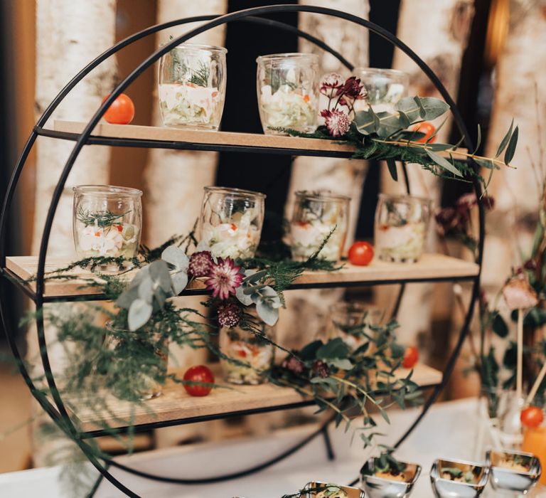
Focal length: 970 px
Compute the depth of the silver bowl at (388, 484) in camera coordinates. Use m. No need to be exact. Reply in plain English.
=> The silver bowl at (388, 484) sits about 0.95 meters away.
What's farther from the viewpoint: the thin wooden skewer at (520, 355) or the glass jar at (193, 86)? Reply in plain English.
=> The thin wooden skewer is more distant.
Not the pixel distance, the real one: how far is the glass jar at (193, 86) from the thin wooden skewer at (520, 355) (m)? No need to be exact. Reply in plain English.
=> Around 0.49 meters, point to point.
What is the direct line distance between pixel (130, 302) and the bottom wooden shelf at (209, 404) (m)? No need to be exact. Reply in plain English.
=> Somewhere around 0.16 meters.
How far off is the silver bowl at (388, 484) from the small metal cup at (344, 489) (m)? No need to be exact. Reply in plain English.
=> Best guess: 0.05 meters.
